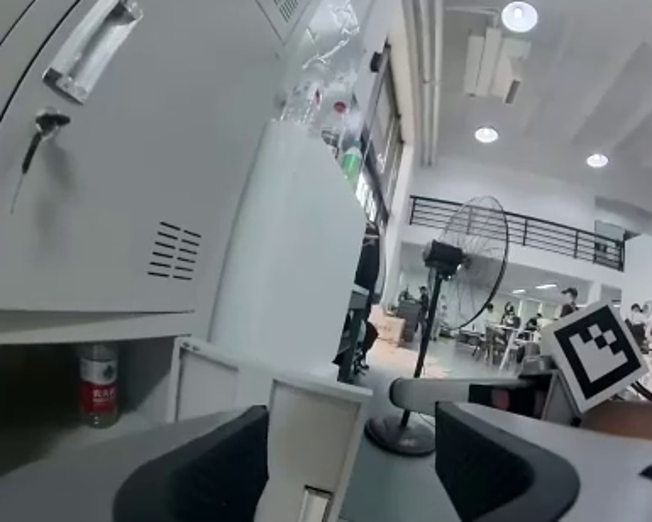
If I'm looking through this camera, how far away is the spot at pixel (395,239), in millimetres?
5335 mm.
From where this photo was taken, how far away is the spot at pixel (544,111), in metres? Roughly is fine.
3.58 m.
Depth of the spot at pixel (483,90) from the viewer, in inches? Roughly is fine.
152 in.
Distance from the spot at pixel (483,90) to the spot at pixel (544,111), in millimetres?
1281 mm.
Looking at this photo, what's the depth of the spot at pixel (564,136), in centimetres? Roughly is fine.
379 cm.
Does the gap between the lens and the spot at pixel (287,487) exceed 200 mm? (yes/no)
Yes.
